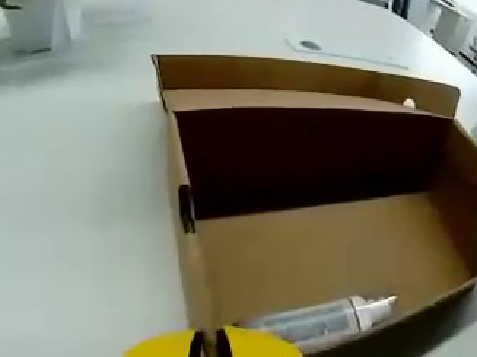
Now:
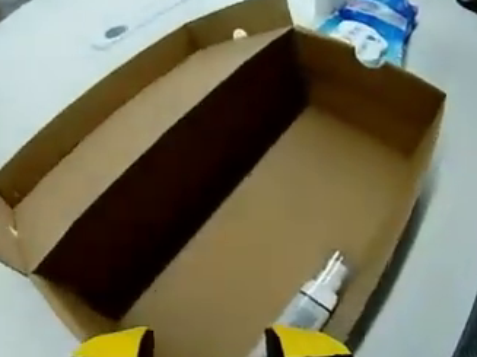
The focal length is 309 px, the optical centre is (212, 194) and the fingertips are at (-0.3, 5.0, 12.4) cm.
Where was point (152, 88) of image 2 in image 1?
[323, 95]
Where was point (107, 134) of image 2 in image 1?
[274, 94]
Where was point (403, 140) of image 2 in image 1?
[476, 260]
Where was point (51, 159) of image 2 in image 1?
[214, 81]
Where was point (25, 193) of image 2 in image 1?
[175, 87]
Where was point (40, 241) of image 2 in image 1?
[184, 103]
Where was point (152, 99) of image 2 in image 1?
[322, 97]
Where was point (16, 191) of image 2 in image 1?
[170, 79]
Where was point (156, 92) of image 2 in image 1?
[325, 97]
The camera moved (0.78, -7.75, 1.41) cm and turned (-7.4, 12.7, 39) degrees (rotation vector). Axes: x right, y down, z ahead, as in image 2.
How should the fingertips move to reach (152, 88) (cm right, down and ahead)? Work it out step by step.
Match in image 1: (323, 95)
Lens distortion: too large to triangulate
Estimated depth: about 32.0 cm
Right of the camera: about -6.6 cm
Down from the camera: about -11.6 cm
From the fingertips = (right, down, depth) - fingertips = (-6.6, -11.6, 32.0) - (-0.3, 5.0, 12.4) = (-6.3, -16.6, 19.6) cm
Between the fingers? no
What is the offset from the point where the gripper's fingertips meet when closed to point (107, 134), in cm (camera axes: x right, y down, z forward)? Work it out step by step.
Match in image 1: (274, 94)
Lens distortion: small
With the camera's turn undone = (274, 94) rotated by (7.4, -12.7, -39) degrees = (117, 55)
Shift in y = 55 - 134 = -79 px
Pixels from centre = 55 - 194 = -139 px
Depth = (focal length * move down - pixels from centre * move ahead) / shift = (309 * (-7.75) - (-139) * 1.41) / (-79) = (-2394.75 - (-195.99)) / (-79) = -2198.76 / (-79) = 27.8 cm
Right of the camera: about -10.0 cm
Down from the camera: about -5.6 cm
From the fingertips = (right, down, depth) - fingertips = (-10.0, -5.6, 27.8) - (-0.3, 5.0, 12.4) = (-9.7, -10.6, 15.4) cm
Between the fingers? no
